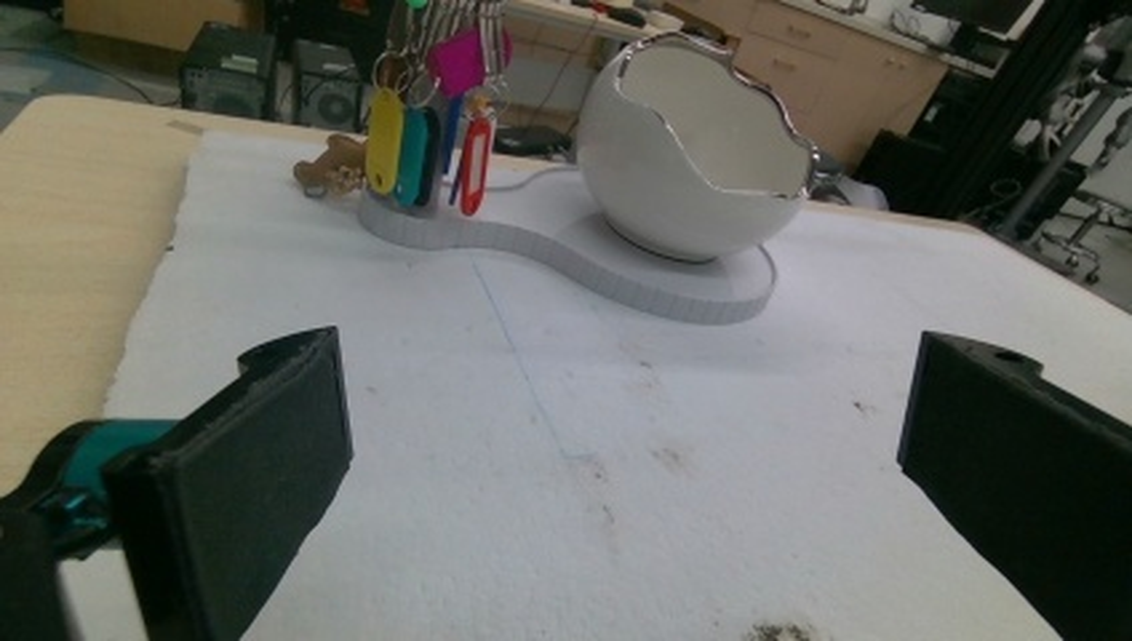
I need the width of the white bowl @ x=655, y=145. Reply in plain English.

Roughly 4.8 inches.

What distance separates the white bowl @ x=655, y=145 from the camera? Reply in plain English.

Estimated at 11.1 inches.

